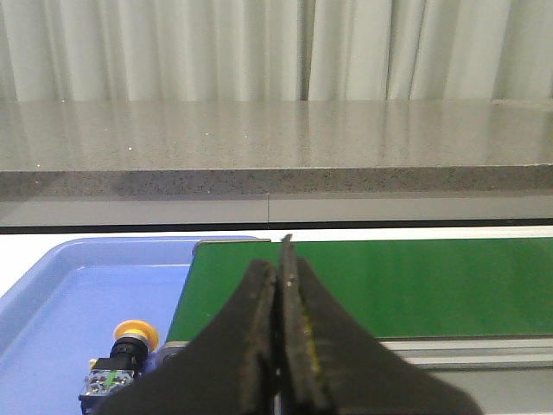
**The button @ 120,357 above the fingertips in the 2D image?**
No.

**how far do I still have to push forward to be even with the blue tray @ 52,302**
27.6cm from the fingertips.

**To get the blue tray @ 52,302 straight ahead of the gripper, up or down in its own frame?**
The gripper should go down.

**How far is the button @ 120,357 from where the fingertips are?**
I estimate 27.5cm.

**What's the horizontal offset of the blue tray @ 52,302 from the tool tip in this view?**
Roughly 22.5cm to the left.

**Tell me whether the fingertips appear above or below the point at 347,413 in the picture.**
The fingertips appear above the point at 347,413 in the picture.

